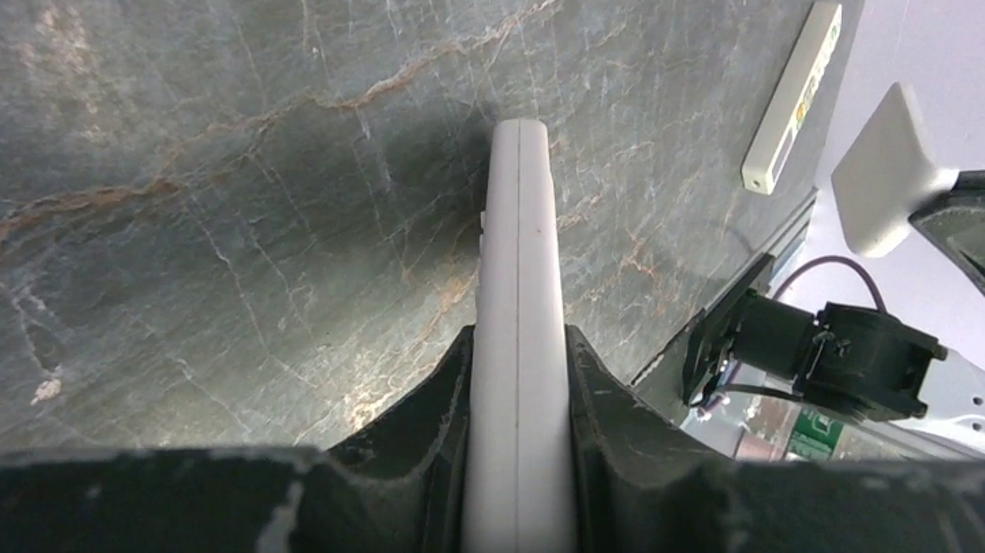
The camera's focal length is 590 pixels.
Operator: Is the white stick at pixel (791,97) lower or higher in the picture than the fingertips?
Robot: higher
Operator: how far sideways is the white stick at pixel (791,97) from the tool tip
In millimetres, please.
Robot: 190 mm to the right
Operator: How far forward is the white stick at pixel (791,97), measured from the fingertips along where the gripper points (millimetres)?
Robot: roughly 275 mm
